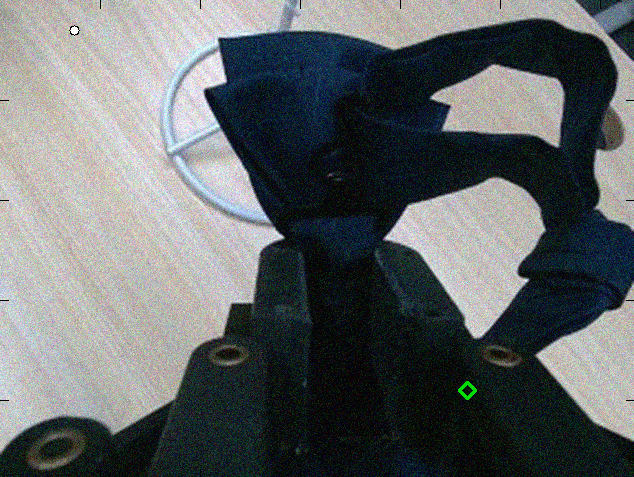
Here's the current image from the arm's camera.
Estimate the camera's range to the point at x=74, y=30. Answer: 0.292 metres.
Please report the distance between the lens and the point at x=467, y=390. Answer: 0.068 metres.
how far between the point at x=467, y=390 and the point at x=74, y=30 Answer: 0.319 metres.
